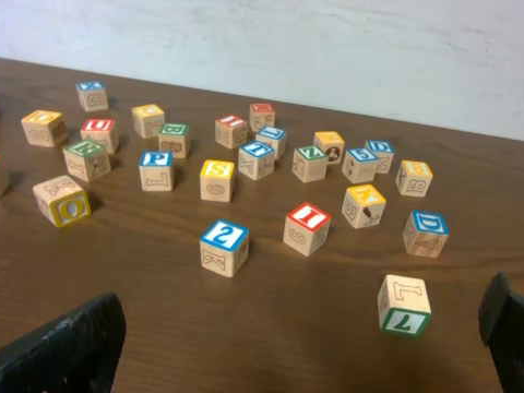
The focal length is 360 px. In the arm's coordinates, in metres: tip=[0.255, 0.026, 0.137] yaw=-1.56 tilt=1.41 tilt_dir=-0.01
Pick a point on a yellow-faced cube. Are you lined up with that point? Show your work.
Yellow-faced cube: pixel (364, 201)
Going straight down, the gripper lands: below the picture
Gap right in the picture ≈ 0.073 m
Gap up in the picture ≈ 0.223 m
Picture right, in the arm's axes = (cos(yaw), sin(yaw)) = (cos(-1.56), sin(-1.56)) = (0.011, -1.000)
Picture up, in the arm's axes = (-sin(yaw), cos(yaw)) = (1.000, 0.011)
Move = gap right × picture right + gap up × picture up = 0.073 × (0.011, -1.000) + 0.223 × (1.000, 0.011) = (0.224, -0.071) m
Target = tip + move = (0.255, 0.026) + (0.224, -0.071) = (0.479, -0.045) m
Distance to move = √(0.224² + (-0.071)²) = 0.235 m
Lined up (within 0.02 m)? 0.235 ≥ 0.02, so no
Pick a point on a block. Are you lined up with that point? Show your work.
Block: pixel (308, 219)
Going straight down, the gripper lands: below the picture
Gap right in the picture ≈ 0.018 m
Gap up in the picture ≈ 0.185 m
Picture right, in the arm's axes = (cos(yaw), sin(yaw)) = (cos(-1.56), sin(-1.56)) = (0.011, -1.000)
Picture up, in the arm's axes = (-sin(yaw), cos(yaw)) = (1.000, 0.011)
Move = gap right × picture right + gap up × picture up = 0.018 × (0.011, -1.000) + 0.185 × (1.000, 0.011) = (0.185, -0.016) m
Target = tip + move = (0.255, 0.026) + (0.185, -0.016) = (0.440, 0.010) m
Distance to move = √(0.185² + (-0.016)²) = 0.186 m
Lined up (within 0.02 m)? 0.186 ≥ 0.02, so no
